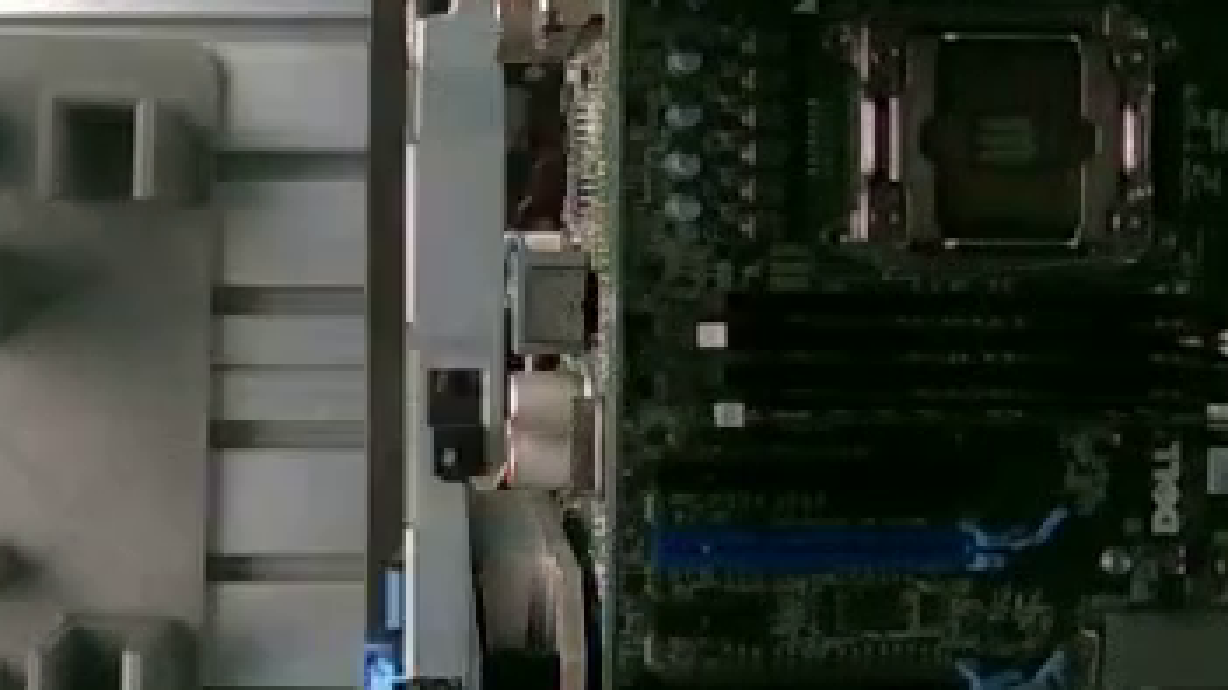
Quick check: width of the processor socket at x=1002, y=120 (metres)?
0.085m
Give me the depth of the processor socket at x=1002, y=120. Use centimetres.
39.1cm
